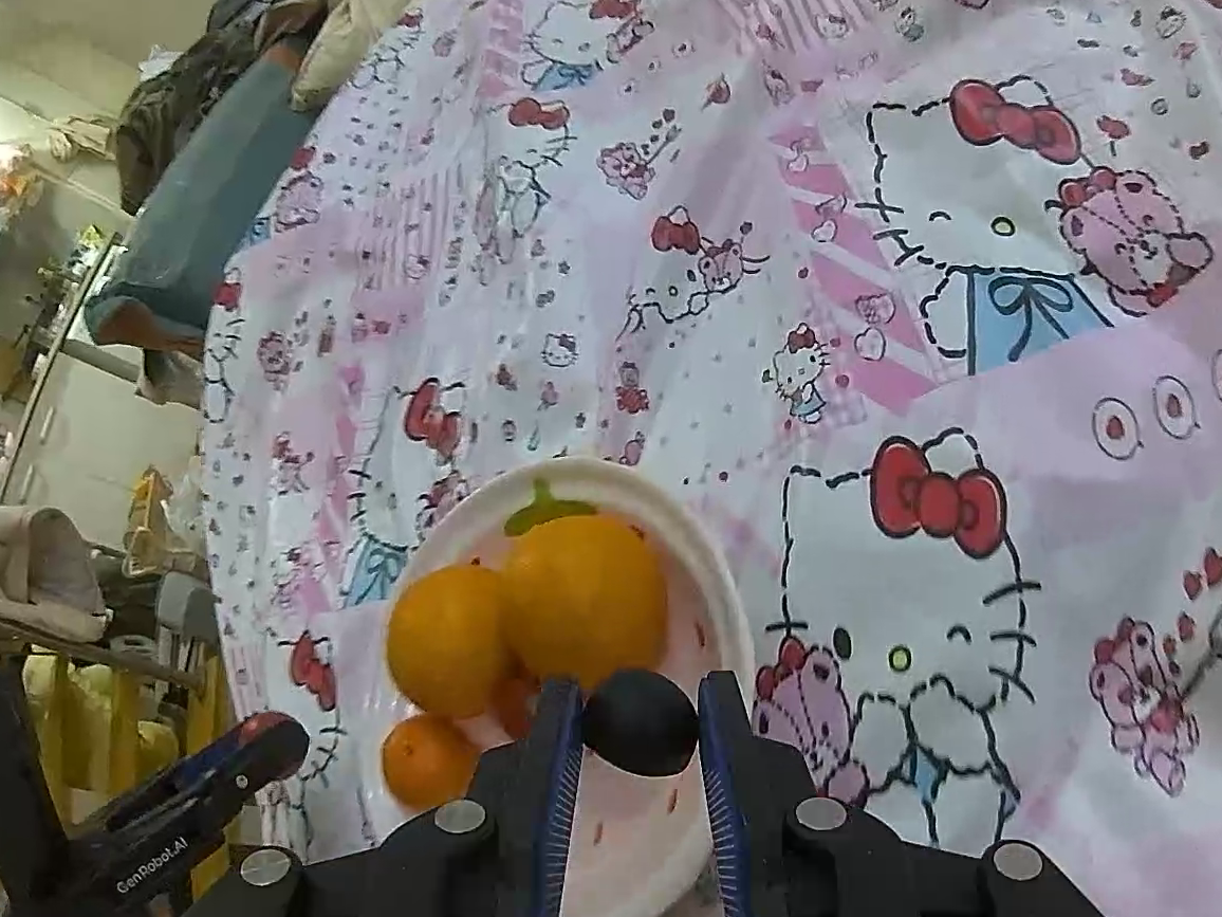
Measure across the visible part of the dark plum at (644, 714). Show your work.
Physical span ≈ 2.0 cm
Endpoints: (625, 772), (658, 674)
Span in the image = √((658 − 625)² + (772 − 674)²) = 103 px
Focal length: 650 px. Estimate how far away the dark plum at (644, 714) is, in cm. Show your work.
Depth = focal length × physical span ÷ span in the image = 650 × 2.0 ÷ 103 = 12.6 cm
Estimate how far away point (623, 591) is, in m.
0.211
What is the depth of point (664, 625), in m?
0.224
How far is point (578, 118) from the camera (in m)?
0.345
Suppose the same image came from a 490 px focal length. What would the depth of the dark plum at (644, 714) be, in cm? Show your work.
Depth = focal length × physical span ÷ span in the image = 490 × 2.0 ÷ 103 = 9.5 cm
